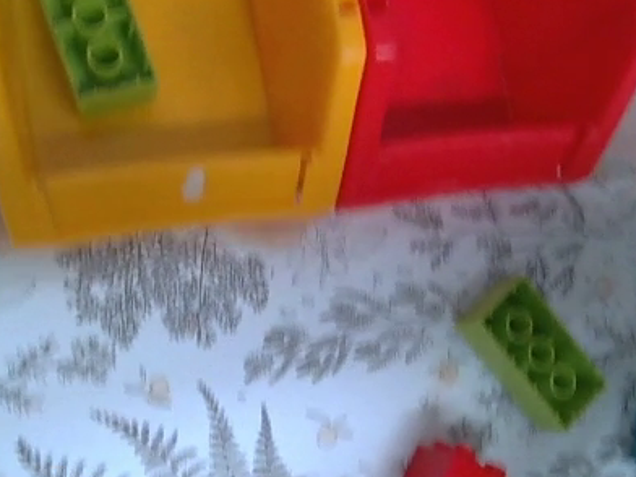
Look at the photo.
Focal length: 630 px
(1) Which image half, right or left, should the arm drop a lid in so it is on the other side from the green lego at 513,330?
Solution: Left.
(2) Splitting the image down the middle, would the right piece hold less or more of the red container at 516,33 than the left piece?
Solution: More.
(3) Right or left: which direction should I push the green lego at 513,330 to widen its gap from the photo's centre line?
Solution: Right.
